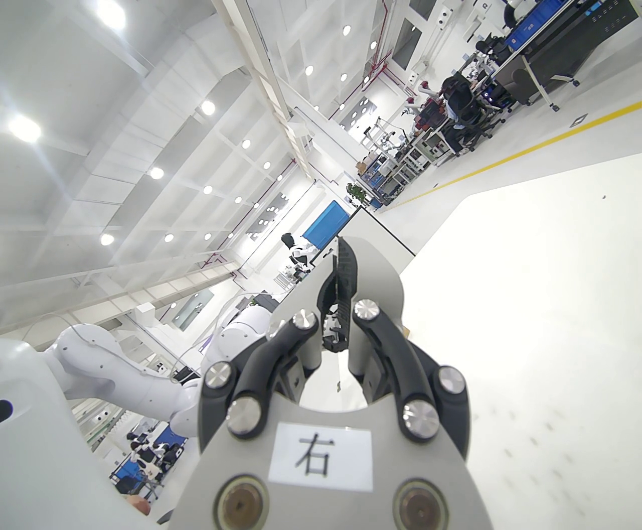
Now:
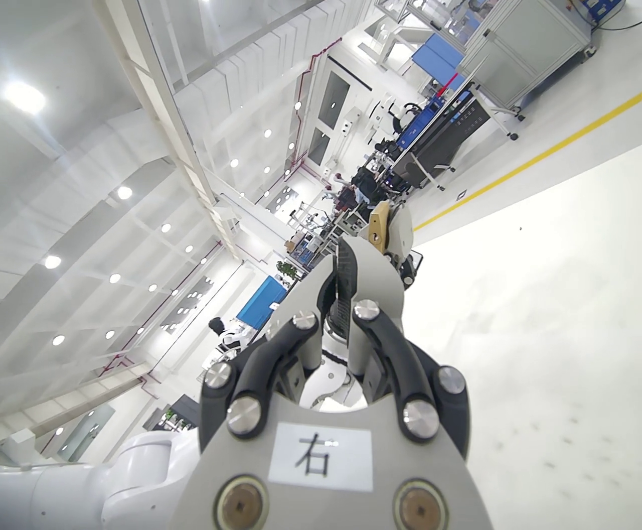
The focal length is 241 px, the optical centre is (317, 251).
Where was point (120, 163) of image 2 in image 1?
[202, 76]
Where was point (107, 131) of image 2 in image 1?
[186, 43]
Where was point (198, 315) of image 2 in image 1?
[275, 227]
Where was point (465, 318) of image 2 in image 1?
[499, 286]
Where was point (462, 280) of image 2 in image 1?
[515, 243]
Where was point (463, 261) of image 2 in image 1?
[526, 221]
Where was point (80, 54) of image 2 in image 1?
out of view
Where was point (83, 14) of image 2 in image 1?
out of view
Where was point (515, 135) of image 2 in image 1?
out of view
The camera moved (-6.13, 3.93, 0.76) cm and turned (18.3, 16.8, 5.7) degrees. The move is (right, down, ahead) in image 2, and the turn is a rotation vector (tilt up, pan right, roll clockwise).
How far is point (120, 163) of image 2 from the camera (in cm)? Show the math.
Same point in image 1: (202, 76)
Lens distortion: too large to triangulate
Estimated depth ≈ 346.4 cm
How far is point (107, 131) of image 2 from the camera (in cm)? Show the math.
Same point in image 1: (186, 43)
Lens distortion: too large to triangulate
Estimated depth ≈ 322.0 cm
